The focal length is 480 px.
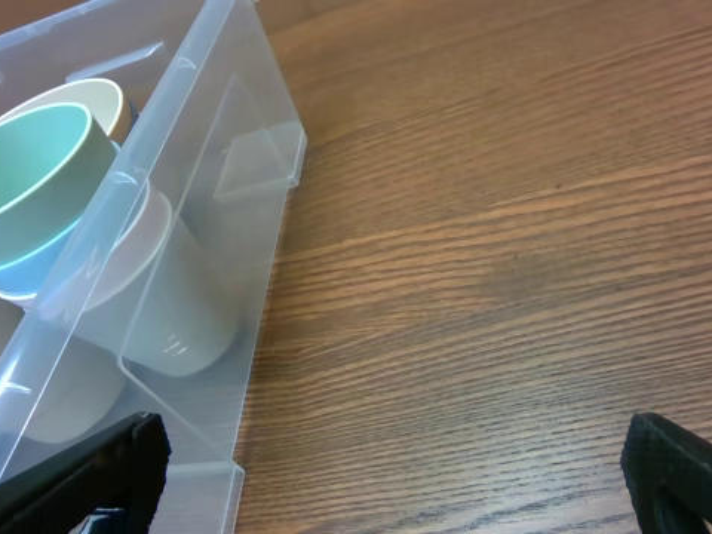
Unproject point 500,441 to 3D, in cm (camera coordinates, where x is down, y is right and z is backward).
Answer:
(7.3, 6.0, -19.7)

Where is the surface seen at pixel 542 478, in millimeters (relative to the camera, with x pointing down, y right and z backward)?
(82, 73, -182)

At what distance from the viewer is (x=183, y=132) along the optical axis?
0.213 m

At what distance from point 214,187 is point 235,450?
12.9cm

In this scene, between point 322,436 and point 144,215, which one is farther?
point 322,436

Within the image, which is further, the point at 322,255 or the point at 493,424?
the point at 322,255

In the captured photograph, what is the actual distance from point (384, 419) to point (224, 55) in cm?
20.3

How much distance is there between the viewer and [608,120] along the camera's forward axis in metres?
0.289

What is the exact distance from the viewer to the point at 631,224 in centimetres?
23.7

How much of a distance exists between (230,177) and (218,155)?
15 mm

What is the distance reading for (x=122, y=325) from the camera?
6.70 inches

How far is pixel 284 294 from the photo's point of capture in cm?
29.4

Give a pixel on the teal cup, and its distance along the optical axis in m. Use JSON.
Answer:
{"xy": [14, 169], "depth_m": 0.216}

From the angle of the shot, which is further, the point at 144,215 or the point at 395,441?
the point at 395,441

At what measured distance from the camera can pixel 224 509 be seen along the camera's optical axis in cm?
21.8

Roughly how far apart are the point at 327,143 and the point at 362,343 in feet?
0.624

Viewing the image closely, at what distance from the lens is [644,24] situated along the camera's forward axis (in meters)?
0.337

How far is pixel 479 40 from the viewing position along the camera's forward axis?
0.399 meters
